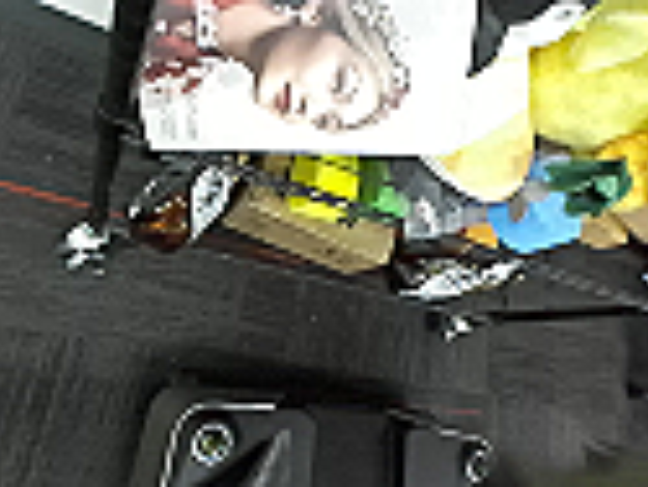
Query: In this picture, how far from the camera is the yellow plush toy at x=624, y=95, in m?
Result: 0.41 meters
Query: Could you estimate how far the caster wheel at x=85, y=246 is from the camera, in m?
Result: 0.82 meters
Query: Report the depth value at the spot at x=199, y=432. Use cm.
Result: 65 centimeters
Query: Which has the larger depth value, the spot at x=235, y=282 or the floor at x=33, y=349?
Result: the spot at x=235, y=282
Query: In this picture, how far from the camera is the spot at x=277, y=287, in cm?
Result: 106 centimeters
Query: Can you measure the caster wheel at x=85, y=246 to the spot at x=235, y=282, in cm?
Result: 31 centimeters
